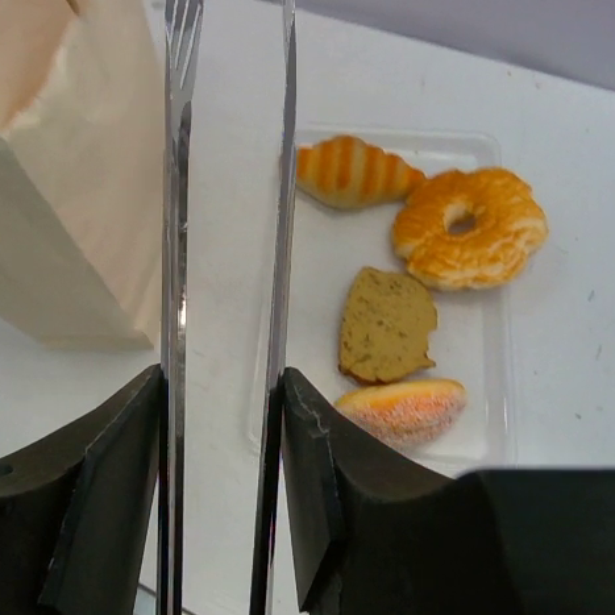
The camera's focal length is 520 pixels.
1. Considering only width, is the golden croissant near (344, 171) too wide to pass between fingers opened to 44 millimeters?
yes
2. what move in the camera's directions, left/right, up/down and forward/back, gets the tray near (336, 244) to where the golden croissant near (344, 171) is?
3 millimeters to the right; 70 millimeters up; 30 millimeters back
